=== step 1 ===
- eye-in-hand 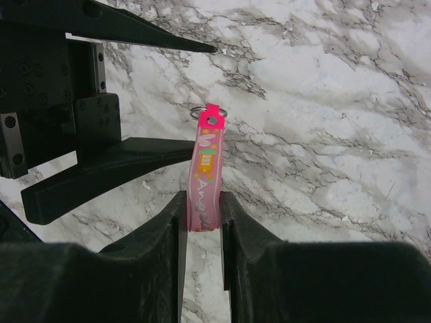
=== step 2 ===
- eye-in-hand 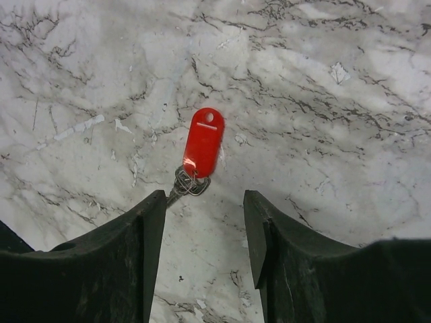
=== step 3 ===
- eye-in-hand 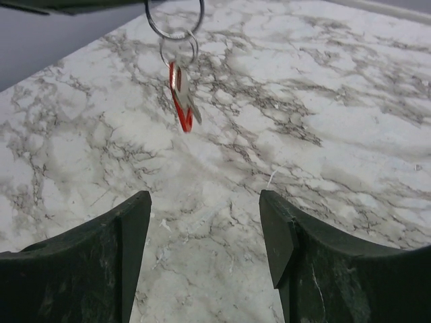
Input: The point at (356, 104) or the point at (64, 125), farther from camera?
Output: The point at (64, 125), I'd say.
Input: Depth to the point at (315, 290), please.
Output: Looks like 2.8 inches.
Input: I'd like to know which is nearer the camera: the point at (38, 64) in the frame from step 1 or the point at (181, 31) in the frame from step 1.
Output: I'd say the point at (38, 64) in the frame from step 1.
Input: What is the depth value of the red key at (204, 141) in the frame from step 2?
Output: 7.0 inches or so.
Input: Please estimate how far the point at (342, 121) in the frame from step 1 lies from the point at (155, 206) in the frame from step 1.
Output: ~11.0 inches
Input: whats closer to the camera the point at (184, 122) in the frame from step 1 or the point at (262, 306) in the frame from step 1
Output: The point at (262, 306) in the frame from step 1, I think.
